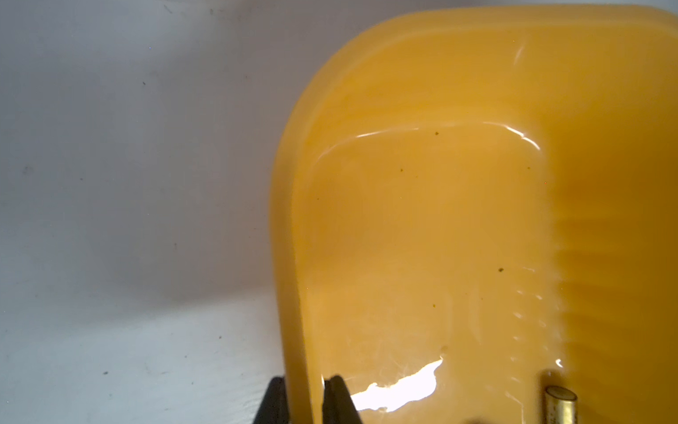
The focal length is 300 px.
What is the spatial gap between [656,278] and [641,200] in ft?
0.102

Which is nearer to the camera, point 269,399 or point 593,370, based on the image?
point 269,399

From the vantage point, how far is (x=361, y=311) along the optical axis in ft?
0.451

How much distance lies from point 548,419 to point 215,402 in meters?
0.165

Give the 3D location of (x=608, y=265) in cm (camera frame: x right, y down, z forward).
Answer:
(12.0, 2.3, 14.7)

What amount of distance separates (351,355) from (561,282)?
11.2 centimetres

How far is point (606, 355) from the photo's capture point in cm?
15.2

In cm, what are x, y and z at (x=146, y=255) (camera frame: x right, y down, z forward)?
(-8.4, 1.8, 12.0)

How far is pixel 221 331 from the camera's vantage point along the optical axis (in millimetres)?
129

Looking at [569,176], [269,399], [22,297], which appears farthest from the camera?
[569,176]

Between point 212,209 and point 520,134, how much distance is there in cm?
14.7

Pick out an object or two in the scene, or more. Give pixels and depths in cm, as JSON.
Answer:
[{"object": "yellow storage box", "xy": [647, 234], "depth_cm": 13.5}]

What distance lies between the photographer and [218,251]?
0.422 ft

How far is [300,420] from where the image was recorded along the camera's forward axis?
7.3 centimetres

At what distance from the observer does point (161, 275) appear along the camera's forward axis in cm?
12.2

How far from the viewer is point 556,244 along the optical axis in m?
0.160

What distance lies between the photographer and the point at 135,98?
0.119m

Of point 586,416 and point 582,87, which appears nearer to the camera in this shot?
point 582,87
